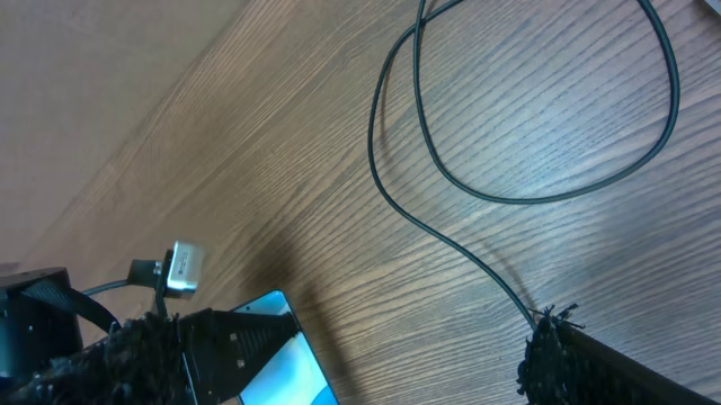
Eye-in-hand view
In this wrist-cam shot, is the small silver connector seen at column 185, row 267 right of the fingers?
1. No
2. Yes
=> 1
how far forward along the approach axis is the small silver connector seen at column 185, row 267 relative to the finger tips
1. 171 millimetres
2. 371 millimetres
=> 1
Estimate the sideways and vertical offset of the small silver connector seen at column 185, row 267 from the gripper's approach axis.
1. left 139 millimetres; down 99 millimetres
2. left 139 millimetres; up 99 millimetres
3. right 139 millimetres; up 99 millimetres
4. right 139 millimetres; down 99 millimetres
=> 1
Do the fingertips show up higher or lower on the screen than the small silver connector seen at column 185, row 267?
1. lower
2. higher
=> 1
